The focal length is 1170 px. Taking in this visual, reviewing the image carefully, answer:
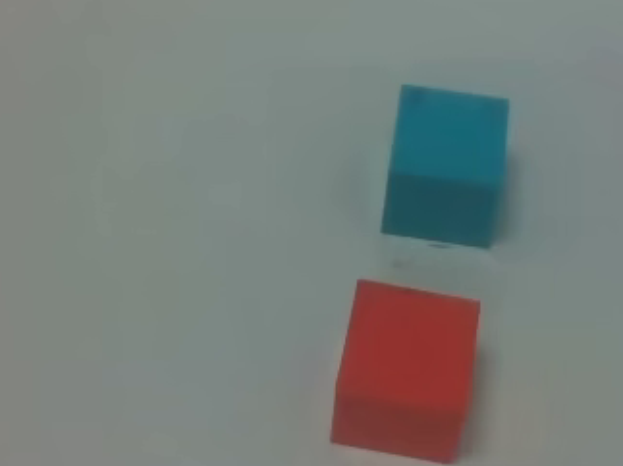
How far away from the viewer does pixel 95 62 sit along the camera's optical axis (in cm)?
49.0

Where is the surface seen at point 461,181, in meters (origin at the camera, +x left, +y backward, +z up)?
(-0.052, -0.406, 0.018)

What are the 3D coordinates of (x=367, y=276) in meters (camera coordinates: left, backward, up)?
(-0.020, -0.429, -0.016)

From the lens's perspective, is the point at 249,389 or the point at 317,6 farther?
the point at 317,6

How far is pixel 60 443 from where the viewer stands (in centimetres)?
38.8

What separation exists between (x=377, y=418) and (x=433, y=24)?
207mm

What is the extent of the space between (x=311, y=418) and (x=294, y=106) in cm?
14.1

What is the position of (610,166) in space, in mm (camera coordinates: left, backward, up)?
(-119, -463, 26)

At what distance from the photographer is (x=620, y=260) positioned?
0.436 metres

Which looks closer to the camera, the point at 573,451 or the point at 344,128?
the point at 573,451

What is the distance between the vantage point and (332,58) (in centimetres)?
49.4

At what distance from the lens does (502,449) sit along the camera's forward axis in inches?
15.37

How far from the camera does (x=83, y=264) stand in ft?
1.410

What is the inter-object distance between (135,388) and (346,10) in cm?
20.1

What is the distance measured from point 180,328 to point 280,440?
0.056 metres

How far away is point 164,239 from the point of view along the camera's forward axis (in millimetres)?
437

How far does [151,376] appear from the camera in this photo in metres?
0.403

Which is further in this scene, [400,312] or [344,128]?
[344,128]

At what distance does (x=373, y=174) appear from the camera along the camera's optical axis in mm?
458

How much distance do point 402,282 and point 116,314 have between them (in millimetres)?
103

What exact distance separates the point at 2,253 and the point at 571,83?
23.9 centimetres
